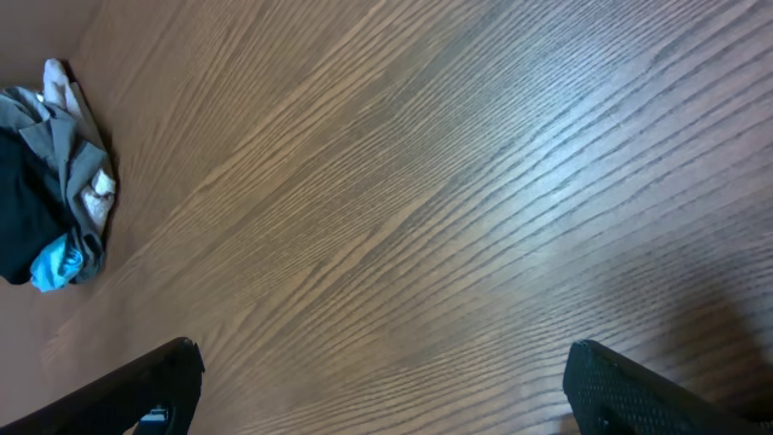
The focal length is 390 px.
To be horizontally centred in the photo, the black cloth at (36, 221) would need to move right.
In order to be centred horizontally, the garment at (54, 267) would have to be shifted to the right.
